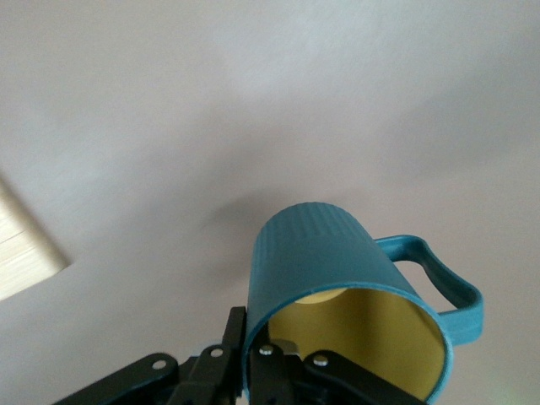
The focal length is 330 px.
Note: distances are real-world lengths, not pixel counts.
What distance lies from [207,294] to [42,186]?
24.0 centimetres

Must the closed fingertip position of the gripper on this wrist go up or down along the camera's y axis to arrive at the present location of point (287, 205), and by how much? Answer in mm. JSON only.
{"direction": "up", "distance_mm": 58}

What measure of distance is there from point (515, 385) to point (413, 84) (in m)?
0.472

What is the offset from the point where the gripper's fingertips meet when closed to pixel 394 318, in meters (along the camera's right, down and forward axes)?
(0.077, 0.003, 0.013)

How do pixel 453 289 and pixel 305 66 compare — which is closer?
pixel 453 289

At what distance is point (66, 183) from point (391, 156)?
37.8 centimetres

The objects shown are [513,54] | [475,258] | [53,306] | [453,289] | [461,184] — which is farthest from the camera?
[53,306]

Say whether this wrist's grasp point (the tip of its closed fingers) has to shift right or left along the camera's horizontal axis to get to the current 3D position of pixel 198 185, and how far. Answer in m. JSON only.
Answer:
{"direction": "left", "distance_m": 0.075}

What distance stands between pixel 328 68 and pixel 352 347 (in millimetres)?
266

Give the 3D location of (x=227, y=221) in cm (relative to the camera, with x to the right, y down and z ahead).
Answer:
(-5.4, 2.1, 39.7)

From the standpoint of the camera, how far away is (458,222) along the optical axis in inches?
15.48

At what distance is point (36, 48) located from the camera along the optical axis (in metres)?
0.332

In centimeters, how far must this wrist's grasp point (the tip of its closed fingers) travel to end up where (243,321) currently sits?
2.1

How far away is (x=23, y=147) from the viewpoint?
368mm

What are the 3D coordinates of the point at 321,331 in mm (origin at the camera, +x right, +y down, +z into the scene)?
(32, 83, 213)

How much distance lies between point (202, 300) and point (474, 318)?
35.5cm

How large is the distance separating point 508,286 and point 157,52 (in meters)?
0.510

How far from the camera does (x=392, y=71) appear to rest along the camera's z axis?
33.5 cm

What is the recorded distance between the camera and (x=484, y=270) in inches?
16.36

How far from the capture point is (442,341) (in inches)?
5.39

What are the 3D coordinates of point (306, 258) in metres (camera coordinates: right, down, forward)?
(0.015, 0.025, 0.146)

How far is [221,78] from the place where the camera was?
340 mm

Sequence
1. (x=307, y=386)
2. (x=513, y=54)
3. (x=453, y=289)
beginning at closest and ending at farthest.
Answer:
(x=307, y=386) → (x=453, y=289) → (x=513, y=54)

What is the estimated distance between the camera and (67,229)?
403mm

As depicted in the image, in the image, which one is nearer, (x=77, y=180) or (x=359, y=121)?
(x=359, y=121)

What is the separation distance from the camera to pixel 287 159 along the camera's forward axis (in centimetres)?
36.9
